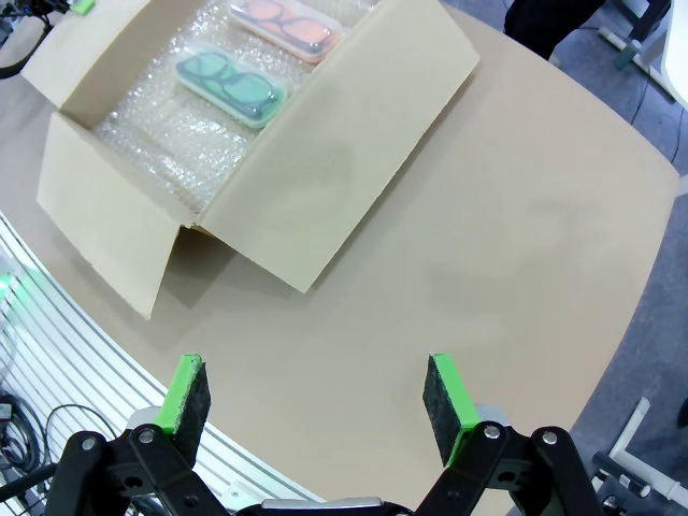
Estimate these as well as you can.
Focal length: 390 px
> Say the depth of pixel 159,328. Measure in centimeters. A rough figure will do. Format: JSON
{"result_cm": 41}
> I need to know if pixel 391,283 is closer than 60cm to the camera. Format: JSON
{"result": true}
> Can you tell how far pixel 521,190 is from the camera? Measure in centimeters. A rough figure will do. Format: JSON
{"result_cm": 40}
> Does pixel 83,321 or pixel 487,105 sit farther from the camera? Format: JSON
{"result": "pixel 83,321"}
> Give the depth of pixel 589,316 relative to the camera. Measure in centimeters. A rough figure will do. Format: JSON
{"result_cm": 38}
> How much distance separates the camera from pixel 440,342? Measure in centimeters. A rough figure will do. Format: JSON
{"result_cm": 39}
> Tell me the distance between pixel 487,105 and pixel 159,328. Measure in centimeters. A rough figure will do. Format: JSON
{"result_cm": 46}
